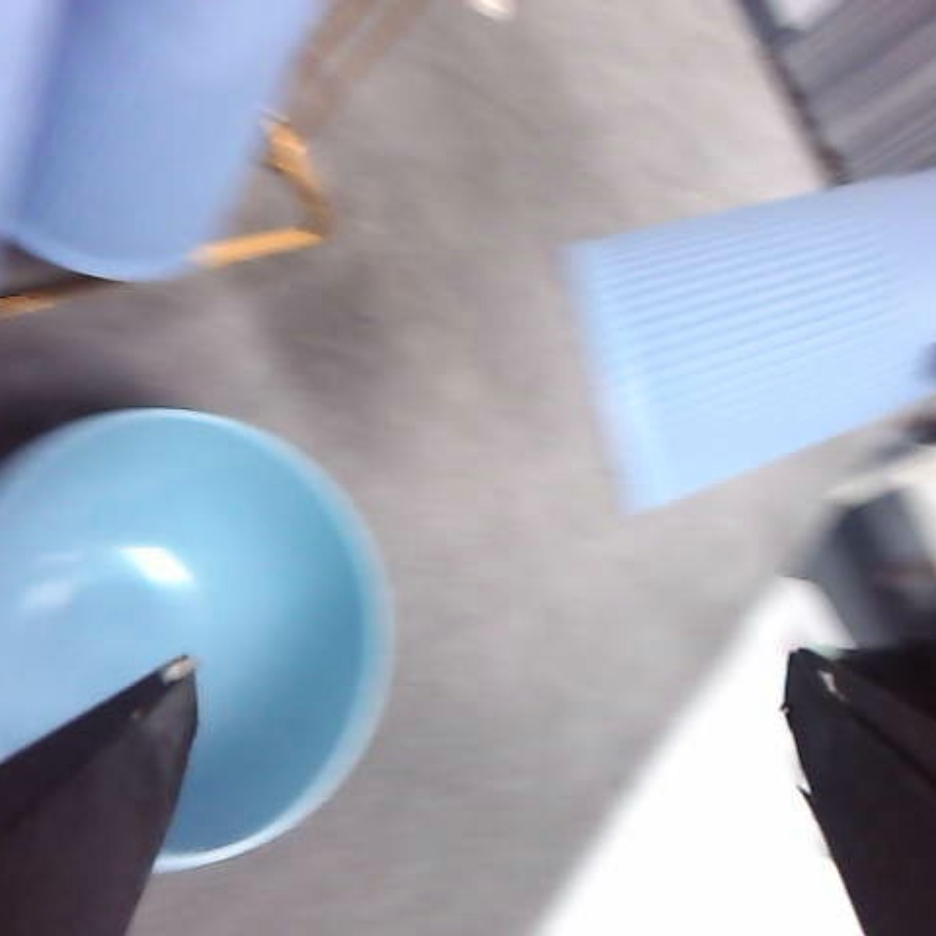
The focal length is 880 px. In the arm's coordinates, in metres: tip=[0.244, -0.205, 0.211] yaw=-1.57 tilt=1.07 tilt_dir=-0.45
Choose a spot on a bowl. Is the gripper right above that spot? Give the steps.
Bowl: pixel (147, 626)
Where the gripper would land: (71, 857)
Gap right in the image ≈ 0.001 m
Gap up in the image ≈ 0.063 m
Image right, in the arm's axes = (cos(yaw), sin(yaw)) = (cos(-1.57), sin(-1.57)) = (0.001, -1.000)
Image up, in the arm's axes = (-sin(yaw), cos(yaw)) = (1.000, 0.001)
Move = gap right × image right + gap up × image up = 0.001 × (0.001, -1.000) + 0.063 × (1.000, 0.001) = (0.063, -0.001) m
New position = tip + move = (0.244, -0.205) + (0.063, -0.001) = (0.307, -0.206) m
Length of the move = √(0.063² + (-0.001)²) = 0.063 m
Lined up (within 0.02 m)? 0.063 ≥ 0.02, so no
